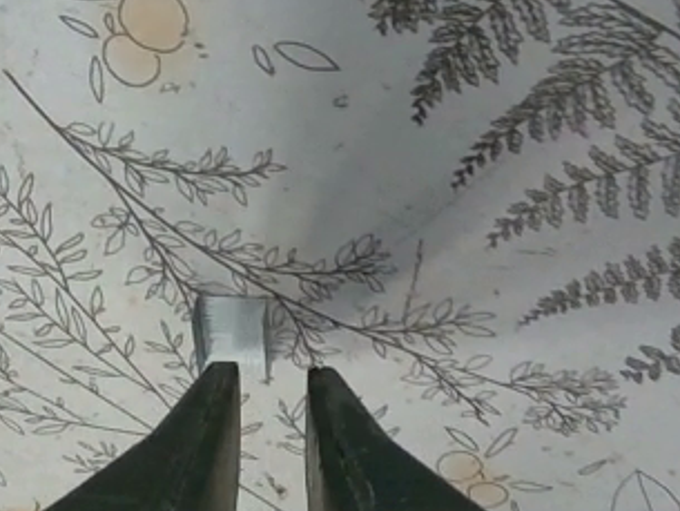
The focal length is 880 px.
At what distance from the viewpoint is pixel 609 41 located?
0.12 m

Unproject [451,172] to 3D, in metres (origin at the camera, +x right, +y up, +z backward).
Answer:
(0.017, 0.012, -0.134)

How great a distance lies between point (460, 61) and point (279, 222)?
3.9 cm

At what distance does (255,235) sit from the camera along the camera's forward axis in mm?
144

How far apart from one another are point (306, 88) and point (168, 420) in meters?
0.05

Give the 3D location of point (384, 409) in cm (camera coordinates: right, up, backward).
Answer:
(0.8, -2.9, -16.7)

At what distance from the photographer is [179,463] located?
0.313 ft

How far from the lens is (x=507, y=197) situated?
136 mm

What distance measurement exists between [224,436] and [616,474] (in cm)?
9.5

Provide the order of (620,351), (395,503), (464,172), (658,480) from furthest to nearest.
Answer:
(658,480) > (620,351) > (464,172) > (395,503)

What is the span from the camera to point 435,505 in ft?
0.28

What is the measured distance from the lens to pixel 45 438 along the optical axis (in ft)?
0.59

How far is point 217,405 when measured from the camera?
0.12 metres

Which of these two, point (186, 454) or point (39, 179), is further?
point (39, 179)

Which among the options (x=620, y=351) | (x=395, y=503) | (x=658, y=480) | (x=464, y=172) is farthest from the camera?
(x=658, y=480)

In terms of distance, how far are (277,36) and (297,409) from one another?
0.08m

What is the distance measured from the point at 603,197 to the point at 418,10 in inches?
1.63

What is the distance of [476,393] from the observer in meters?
0.16

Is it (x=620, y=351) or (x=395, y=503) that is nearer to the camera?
(x=395, y=503)

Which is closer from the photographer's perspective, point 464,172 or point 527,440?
point 464,172

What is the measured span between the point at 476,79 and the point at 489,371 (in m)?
0.06

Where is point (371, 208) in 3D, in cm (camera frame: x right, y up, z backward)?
(0.5, 0.7, -13.9)

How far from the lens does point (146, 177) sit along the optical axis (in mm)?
138
